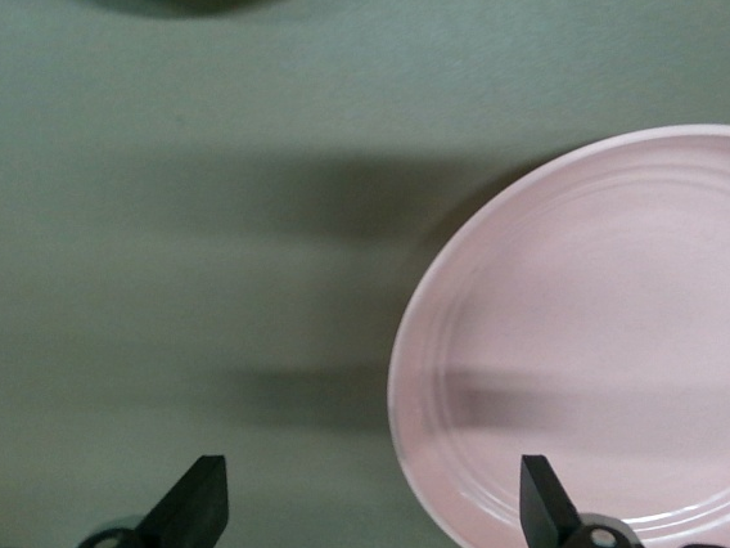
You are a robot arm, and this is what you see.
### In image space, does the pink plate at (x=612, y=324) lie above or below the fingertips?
above

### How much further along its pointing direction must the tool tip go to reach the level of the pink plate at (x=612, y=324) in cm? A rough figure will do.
~4 cm

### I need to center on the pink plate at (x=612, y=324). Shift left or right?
right

